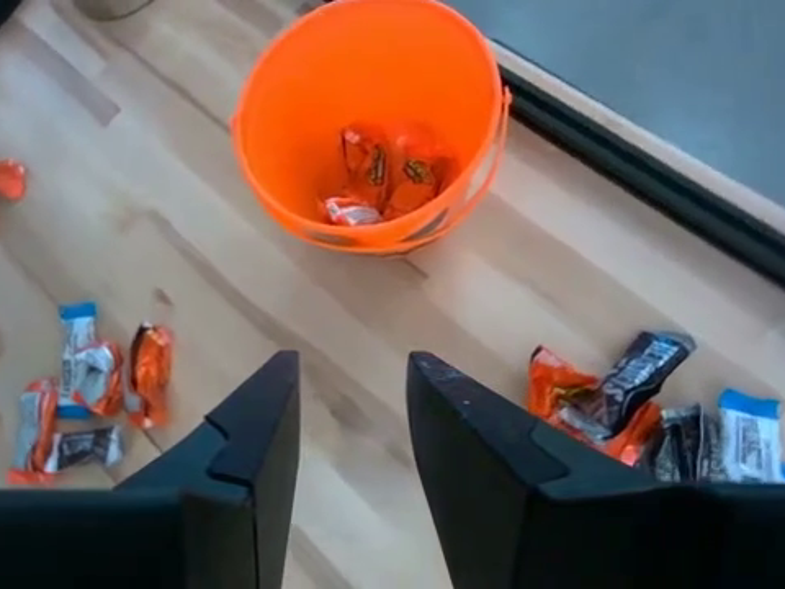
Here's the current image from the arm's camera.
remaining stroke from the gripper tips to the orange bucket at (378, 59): 27 cm.
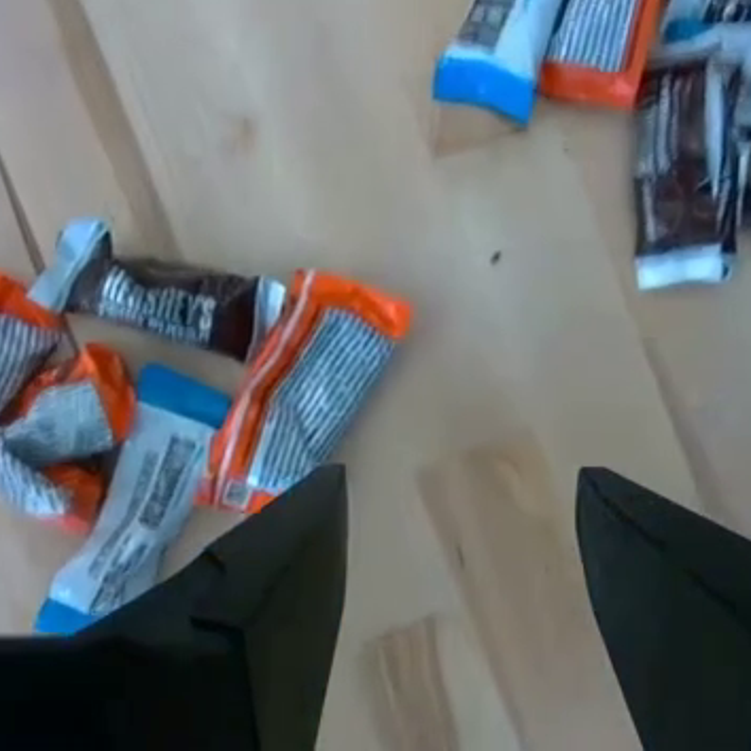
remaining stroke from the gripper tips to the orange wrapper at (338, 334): 11 cm.
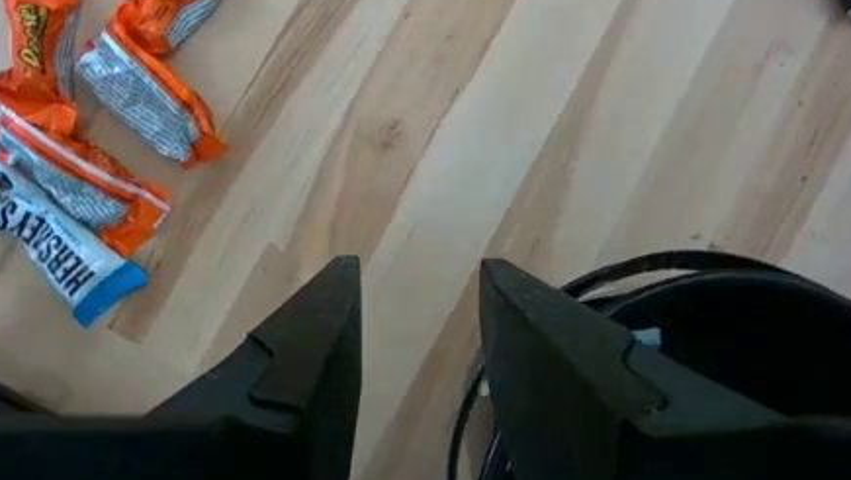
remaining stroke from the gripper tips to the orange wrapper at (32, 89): 16 cm.
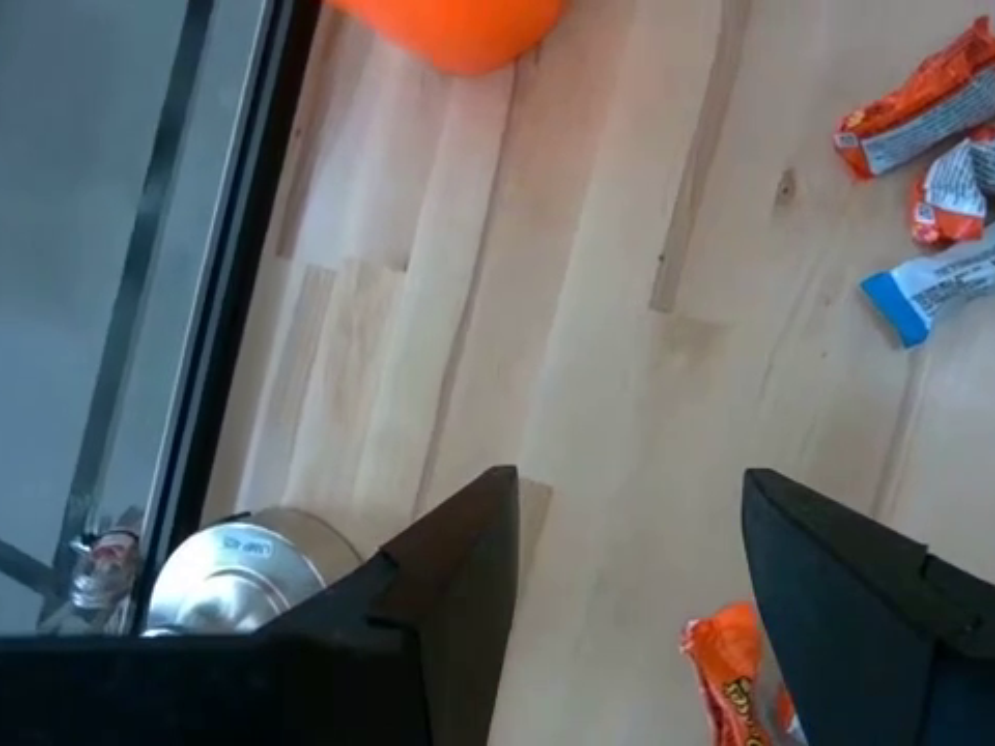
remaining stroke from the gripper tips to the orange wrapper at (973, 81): 19 cm.
